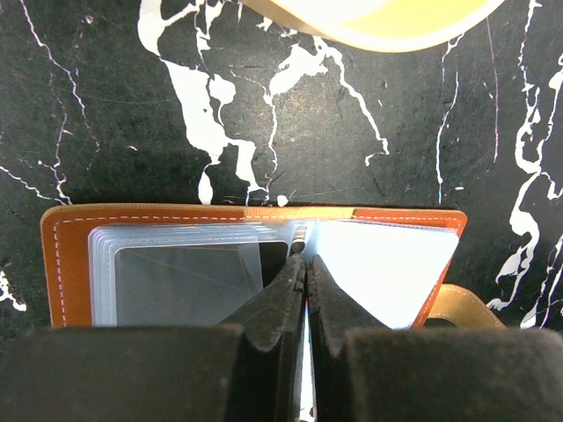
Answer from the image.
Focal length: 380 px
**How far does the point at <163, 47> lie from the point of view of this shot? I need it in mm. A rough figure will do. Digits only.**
104

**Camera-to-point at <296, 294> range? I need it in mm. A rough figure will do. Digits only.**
101

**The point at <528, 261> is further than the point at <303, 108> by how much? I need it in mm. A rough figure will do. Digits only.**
77

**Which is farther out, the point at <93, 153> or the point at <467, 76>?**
point at <467, 76>

